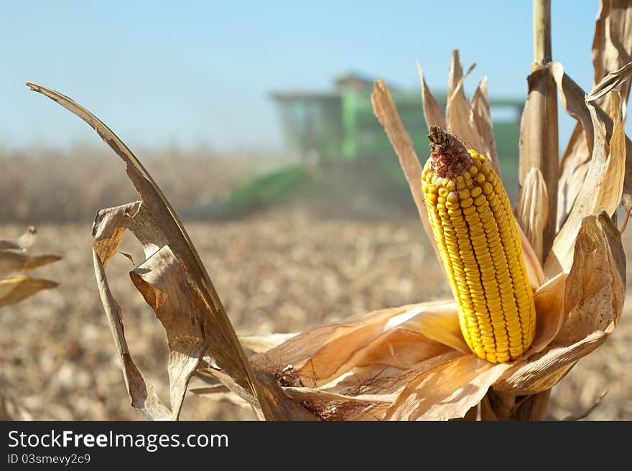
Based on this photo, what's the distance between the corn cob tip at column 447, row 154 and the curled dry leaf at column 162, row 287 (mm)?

228

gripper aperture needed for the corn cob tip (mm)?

29

